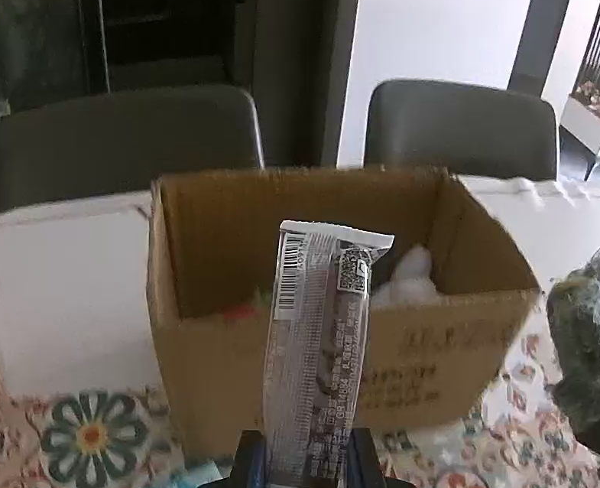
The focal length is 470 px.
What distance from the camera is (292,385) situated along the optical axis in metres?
0.12

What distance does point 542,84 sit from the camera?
2.74 m

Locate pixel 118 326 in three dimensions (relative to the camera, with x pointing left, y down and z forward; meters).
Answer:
(0.172, 0.074, 0.415)

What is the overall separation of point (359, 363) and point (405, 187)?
27.7 cm

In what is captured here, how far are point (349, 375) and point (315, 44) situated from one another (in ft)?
5.23

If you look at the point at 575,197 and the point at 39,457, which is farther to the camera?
the point at 575,197

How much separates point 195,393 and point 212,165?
39.9cm

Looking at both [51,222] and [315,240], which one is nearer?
[315,240]

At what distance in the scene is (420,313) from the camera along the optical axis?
0.25 meters

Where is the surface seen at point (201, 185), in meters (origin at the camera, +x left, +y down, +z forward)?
(0.071, -0.044, 0.337)

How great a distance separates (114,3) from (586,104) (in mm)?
2947

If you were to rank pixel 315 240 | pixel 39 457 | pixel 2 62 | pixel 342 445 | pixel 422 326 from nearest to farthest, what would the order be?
1. pixel 342 445
2. pixel 315 240
3. pixel 422 326
4. pixel 39 457
5. pixel 2 62

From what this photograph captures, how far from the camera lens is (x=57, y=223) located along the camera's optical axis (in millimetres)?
534

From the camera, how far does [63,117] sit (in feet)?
1.77

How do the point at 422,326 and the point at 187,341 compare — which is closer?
the point at 187,341

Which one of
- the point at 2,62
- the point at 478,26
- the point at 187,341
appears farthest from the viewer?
the point at 478,26

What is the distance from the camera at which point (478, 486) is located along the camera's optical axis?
0.31m

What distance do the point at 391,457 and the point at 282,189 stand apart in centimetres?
22.3

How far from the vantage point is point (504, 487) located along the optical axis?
313 millimetres

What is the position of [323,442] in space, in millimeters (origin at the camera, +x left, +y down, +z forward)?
(-6, 49, 110)

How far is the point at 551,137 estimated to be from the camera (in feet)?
2.45

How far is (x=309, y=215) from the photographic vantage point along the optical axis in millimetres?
373

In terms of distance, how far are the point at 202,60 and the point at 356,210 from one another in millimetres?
2934
